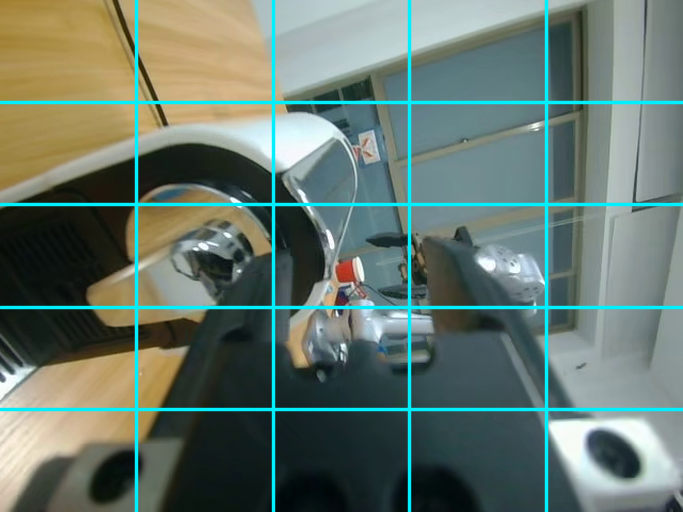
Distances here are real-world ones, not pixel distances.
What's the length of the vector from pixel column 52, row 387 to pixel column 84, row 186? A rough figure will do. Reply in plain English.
Straight line: 6 in.
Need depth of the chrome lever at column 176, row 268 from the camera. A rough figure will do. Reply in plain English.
It's 5 in away.
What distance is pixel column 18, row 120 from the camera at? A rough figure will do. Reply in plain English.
Approximately 8 in.
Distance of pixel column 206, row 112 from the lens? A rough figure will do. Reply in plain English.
18 in or so.
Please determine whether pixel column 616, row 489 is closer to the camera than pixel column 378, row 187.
Yes.
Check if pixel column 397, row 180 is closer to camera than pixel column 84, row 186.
No.
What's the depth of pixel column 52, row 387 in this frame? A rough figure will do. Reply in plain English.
Approximately 8 in.
